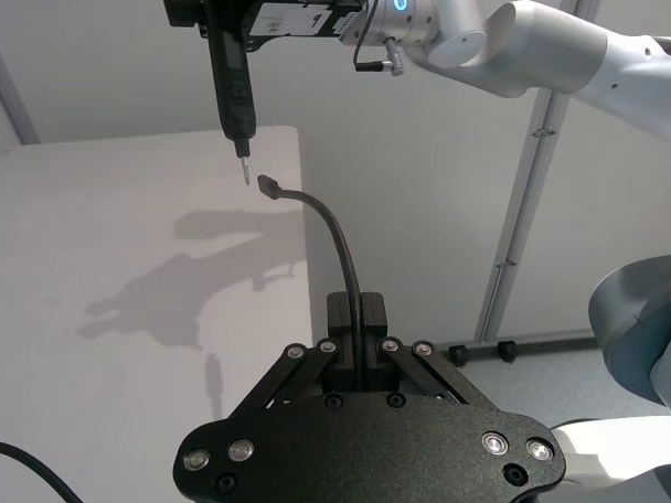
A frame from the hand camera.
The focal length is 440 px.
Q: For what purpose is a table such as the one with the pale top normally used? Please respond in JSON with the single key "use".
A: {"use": "supporting objects or providing a surface to work on"}
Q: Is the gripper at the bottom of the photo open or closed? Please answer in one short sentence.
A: The gripper appears to be closed.
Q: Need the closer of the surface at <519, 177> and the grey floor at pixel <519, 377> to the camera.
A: the surface at <519, 177>
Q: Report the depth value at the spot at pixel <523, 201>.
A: 878 millimetres
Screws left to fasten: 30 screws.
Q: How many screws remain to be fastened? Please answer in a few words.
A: 30 screws
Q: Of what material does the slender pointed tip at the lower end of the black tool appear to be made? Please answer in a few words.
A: Shiny metal
